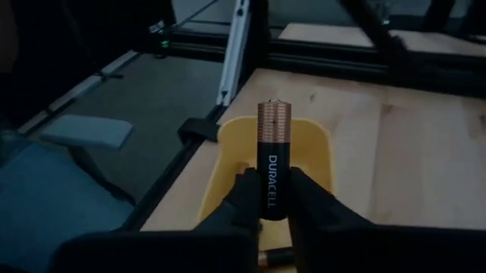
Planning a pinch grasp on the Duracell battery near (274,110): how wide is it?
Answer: 1.3 centimeters
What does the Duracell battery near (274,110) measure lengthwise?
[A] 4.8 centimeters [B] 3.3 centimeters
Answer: A
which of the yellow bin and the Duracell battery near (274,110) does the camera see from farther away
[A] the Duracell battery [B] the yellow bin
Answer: B
